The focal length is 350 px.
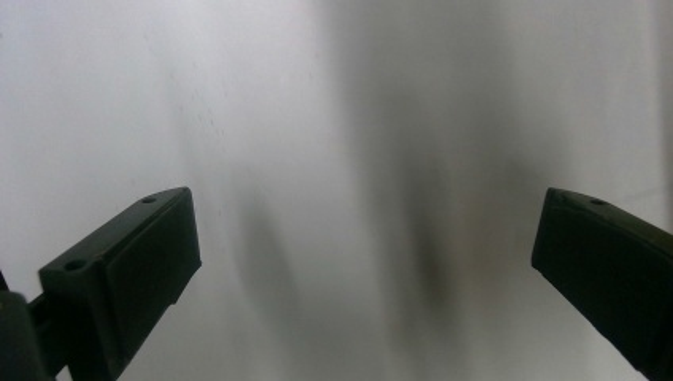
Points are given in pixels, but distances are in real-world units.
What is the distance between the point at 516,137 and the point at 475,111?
0.063ft

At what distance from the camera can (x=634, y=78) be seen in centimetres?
13.0

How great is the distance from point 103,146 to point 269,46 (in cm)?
6.5

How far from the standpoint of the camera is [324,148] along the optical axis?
0.402 ft

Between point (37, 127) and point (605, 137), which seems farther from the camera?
point (605, 137)

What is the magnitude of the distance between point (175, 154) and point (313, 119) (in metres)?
0.049

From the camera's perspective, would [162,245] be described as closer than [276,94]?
Yes

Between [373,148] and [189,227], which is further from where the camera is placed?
[373,148]

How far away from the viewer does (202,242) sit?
12.3cm

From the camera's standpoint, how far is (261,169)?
0.398 feet

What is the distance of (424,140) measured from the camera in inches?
4.94

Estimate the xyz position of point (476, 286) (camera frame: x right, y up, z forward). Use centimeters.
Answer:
(5.6, -3.8, 13.6)

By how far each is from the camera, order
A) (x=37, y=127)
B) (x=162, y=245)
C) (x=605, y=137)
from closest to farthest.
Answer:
(x=162, y=245) < (x=37, y=127) < (x=605, y=137)

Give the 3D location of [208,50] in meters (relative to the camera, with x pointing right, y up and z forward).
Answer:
(-0.042, 0.046, 0.114)

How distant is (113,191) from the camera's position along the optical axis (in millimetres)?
117

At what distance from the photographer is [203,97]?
4.57 inches

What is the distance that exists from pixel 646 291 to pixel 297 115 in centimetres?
10.1

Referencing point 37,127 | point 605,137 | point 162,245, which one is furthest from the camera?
point 605,137

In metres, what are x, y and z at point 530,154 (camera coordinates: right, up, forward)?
(0.074, 0.013, 0.130)

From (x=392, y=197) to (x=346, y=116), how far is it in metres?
0.034

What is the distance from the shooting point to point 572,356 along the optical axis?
0.145 m

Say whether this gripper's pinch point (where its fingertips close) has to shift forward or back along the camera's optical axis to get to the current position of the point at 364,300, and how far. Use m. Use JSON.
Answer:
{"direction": "forward", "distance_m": 0.020}

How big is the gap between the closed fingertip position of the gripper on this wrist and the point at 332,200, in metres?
0.017

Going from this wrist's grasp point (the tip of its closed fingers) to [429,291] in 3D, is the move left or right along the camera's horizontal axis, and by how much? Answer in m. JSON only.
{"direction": "right", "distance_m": 0.028}

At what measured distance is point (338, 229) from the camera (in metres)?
0.127

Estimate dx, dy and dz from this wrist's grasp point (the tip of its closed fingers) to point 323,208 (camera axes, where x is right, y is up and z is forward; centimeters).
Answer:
(-1.4, 0.0, 1.3)

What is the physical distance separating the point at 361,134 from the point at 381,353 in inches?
3.39
